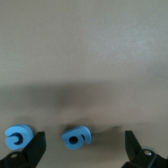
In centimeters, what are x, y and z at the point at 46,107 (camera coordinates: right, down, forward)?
(-4.4, 2.8, 16.6)

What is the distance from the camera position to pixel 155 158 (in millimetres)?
93

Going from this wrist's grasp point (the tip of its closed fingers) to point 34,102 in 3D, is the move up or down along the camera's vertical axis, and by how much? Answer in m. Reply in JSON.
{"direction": "up", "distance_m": 0.039}

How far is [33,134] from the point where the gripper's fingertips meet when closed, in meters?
0.064

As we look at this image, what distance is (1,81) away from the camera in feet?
0.550

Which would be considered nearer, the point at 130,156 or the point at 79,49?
the point at 130,156

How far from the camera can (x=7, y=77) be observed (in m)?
0.167

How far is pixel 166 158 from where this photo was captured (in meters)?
0.159

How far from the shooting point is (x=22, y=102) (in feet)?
0.552

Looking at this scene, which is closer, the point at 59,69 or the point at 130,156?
the point at 130,156

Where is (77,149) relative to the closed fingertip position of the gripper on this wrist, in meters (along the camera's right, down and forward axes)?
(-0.010, 0.021, 0.005)

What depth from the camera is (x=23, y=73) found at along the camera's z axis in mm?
164

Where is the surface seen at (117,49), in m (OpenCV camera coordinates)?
(0.038, -0.039, 0.151)

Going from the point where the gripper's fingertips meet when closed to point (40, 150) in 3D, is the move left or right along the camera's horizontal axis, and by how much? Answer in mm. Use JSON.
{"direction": "left", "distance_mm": 45}

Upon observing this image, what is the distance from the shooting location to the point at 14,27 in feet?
0.521

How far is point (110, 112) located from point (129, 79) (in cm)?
4.5

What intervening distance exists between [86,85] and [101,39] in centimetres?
5.5

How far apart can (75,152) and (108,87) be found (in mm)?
91

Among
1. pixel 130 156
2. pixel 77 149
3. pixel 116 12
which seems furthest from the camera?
pixel 77 149

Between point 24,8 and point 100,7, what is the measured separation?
0.278ft

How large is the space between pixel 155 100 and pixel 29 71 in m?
0.152

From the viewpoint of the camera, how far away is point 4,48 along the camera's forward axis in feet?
0.534

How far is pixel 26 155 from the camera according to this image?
11.5 cm

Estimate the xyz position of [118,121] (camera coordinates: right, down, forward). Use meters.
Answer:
(0.042, 0.044, 0.159)

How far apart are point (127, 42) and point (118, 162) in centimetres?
14.6

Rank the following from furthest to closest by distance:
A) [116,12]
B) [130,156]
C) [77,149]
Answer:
[77,149] > [116,12] > [130,156]
